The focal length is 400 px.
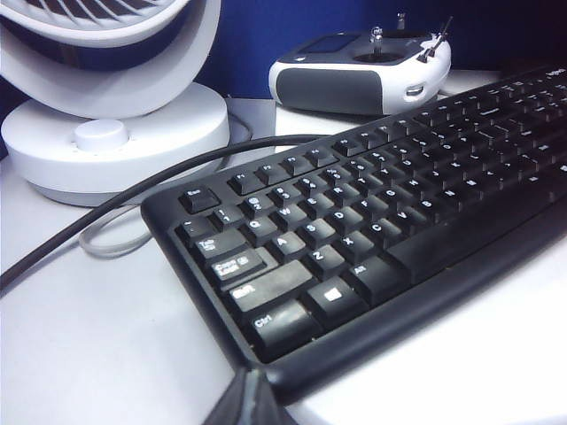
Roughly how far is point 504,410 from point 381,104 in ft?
0.81

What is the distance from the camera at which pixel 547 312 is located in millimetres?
197

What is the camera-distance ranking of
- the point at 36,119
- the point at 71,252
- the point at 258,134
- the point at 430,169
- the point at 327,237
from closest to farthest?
the point at 327,237, the point at 430,169, the point at 71,252, the point at 36,119, the point at 258,134

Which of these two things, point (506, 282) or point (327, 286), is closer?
point (327, 286)

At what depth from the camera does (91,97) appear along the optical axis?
34.5 cm

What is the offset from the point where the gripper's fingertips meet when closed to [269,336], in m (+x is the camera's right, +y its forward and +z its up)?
(0.001, 0.059, -0.009)

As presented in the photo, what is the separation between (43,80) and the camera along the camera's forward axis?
13.29 inches

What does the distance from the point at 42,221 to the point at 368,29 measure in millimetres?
415

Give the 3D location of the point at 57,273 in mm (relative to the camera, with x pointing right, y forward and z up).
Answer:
(-158, 274, -40)

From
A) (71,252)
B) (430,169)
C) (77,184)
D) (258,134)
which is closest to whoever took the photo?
(430,169)

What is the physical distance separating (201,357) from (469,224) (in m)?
0.16

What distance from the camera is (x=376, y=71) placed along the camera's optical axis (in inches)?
12.90

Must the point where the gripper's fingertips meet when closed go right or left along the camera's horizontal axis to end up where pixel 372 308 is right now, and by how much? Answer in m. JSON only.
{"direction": "right", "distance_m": 0.044}

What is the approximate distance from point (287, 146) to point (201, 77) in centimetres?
28.3

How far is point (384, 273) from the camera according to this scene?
18.2 cm

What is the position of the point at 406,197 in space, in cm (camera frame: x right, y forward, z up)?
(6.5, 22.6, 0.9)

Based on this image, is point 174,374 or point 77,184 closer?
point 174,374

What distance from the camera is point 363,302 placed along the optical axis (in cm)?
17.1

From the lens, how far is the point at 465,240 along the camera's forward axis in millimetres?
202

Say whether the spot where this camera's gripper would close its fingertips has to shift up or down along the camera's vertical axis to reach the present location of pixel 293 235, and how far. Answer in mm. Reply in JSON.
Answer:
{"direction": "up", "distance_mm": 27}

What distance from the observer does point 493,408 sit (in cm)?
15.5

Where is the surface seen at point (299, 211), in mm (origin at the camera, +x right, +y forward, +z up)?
(4, 217, 1)

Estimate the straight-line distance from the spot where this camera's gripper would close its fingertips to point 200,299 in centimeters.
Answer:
8.6

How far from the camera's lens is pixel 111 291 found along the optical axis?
260 millimetres

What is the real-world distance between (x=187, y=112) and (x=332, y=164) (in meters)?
0.19

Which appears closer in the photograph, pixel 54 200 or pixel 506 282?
pixel 506 282

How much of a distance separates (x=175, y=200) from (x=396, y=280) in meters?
0.13
